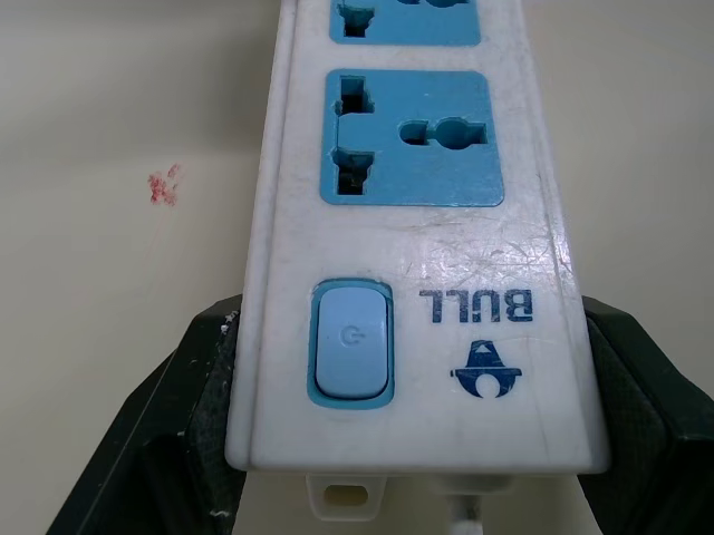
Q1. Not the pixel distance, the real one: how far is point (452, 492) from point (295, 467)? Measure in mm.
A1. 28

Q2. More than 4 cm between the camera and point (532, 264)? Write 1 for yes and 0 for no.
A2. 1

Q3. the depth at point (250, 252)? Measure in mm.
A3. 78

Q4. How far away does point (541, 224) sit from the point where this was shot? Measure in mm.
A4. 78

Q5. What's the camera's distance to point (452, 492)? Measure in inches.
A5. 2.9

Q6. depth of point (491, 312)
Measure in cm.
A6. 7.2

